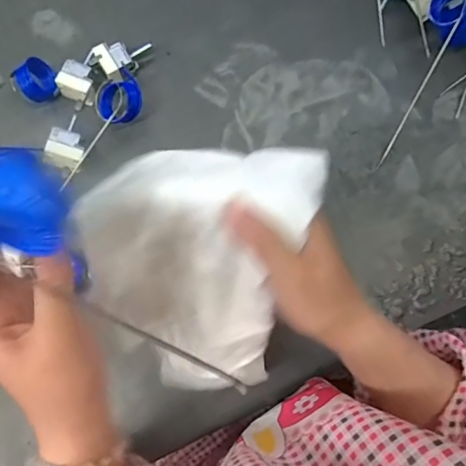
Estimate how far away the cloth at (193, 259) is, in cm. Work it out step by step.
Opposite edges: (73, 206), (321, 206)
True size ≈ 16.4 cm
Size in the image = 321 − 73 = 248 px
Focal length ≈ 460 px
Depth = focal length × true size / size in the image = 460 × 16.4 / 248 = 30.4 cm
